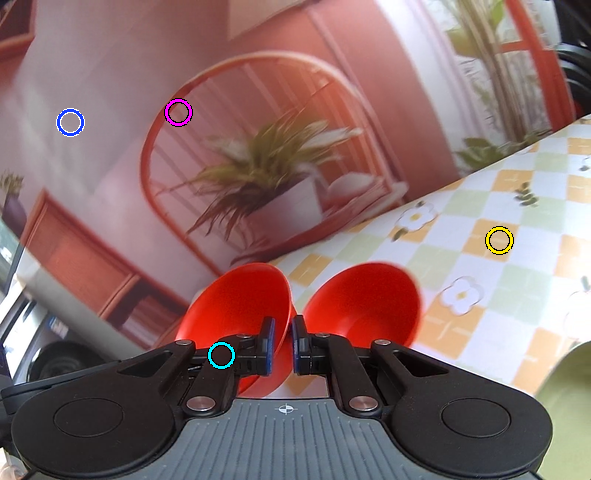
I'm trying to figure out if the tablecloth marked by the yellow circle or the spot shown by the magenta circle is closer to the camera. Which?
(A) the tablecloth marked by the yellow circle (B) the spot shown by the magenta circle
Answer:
A
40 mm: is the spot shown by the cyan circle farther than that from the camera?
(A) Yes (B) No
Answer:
A
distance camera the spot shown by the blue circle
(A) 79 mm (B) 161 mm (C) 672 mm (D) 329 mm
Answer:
D
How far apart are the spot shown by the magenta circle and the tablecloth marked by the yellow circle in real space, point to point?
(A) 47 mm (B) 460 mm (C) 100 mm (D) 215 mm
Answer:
B
